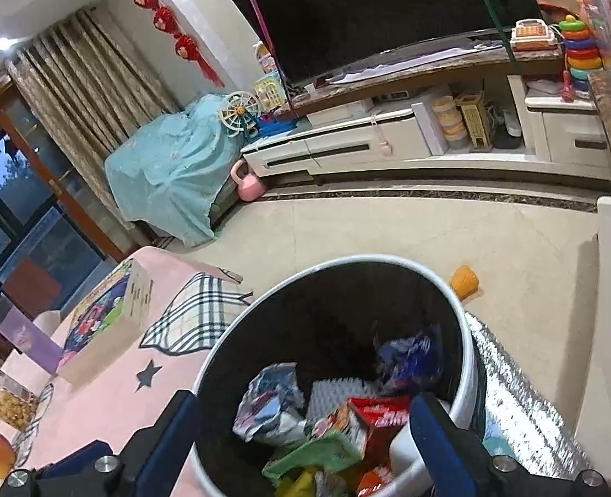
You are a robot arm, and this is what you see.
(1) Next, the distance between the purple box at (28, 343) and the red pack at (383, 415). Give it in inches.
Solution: 25.6 inches or so.
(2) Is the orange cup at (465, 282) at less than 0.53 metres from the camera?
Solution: no
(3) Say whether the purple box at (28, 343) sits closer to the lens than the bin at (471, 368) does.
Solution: no
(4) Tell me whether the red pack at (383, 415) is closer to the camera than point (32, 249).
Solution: yes
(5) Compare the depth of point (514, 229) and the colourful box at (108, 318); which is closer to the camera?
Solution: I'd say the colourful box at (108, 318).
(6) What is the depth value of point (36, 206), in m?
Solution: 3.044 metres from the camera.
